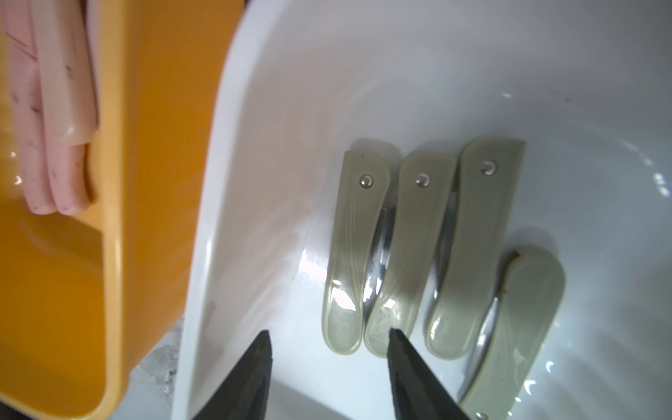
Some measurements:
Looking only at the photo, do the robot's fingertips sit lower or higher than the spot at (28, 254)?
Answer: lower
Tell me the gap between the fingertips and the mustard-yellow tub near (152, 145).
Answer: 0.088 meters
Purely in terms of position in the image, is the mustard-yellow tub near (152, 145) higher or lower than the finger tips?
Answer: higher
